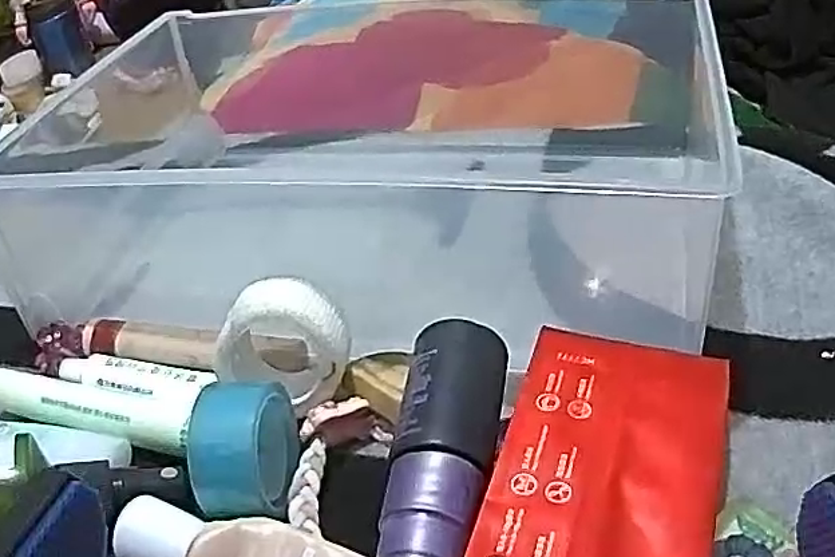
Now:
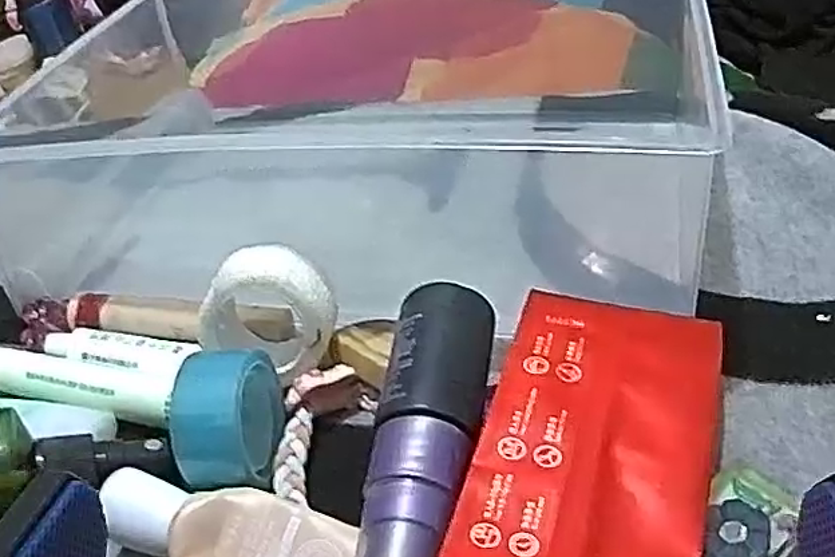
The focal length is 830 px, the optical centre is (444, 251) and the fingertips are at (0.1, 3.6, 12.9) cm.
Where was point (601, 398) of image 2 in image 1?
[610, 434]
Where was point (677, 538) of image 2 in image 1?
out of view
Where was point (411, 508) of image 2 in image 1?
[425, 541]
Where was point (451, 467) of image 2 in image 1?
[465, 502]
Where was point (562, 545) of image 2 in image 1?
out of view
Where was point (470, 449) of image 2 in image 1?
[483, 484]
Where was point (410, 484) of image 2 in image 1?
[424, 517]
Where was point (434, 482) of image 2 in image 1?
[447, 516]
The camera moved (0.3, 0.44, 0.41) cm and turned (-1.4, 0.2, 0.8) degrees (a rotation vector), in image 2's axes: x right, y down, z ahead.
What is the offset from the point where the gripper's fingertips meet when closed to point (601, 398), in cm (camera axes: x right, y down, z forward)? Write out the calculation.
In image 1: (610, 434)
Lens distortion: too large to triangulate
Depth by eye ≈ 19.2 cm
Right of the camera = (x - centre x) × depth / focal length = (601 - 444) × 19.2 / 830 = 3.6 cm
Down from the camera = (y - centre y) × depth / focal length = (398 - 251) × 19.2 / 830 = 3.4 cm
From the fingertips = (right, down, depth) - fingertips = (3.6, 3.4, 19.2) - (0.1, 3.6, 12.9) = (3.5, -0.2, 6.3) cm
Between the fingers? no
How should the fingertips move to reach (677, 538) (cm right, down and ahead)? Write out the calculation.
In image 1: out of view, so can't triangulate
Depth by eye ≈ 16.3 cm
Right of the camera ≈ 4.9 cm
Down from the camera ≈ 6.1 cm
From the fingertips = (right, down, depth) - fingertips = (4.9, 6.1, 16.3) - (0.1, 3.6, 12.9) = (4.8, 2.5, 3.4) cm
Between the fingers? no
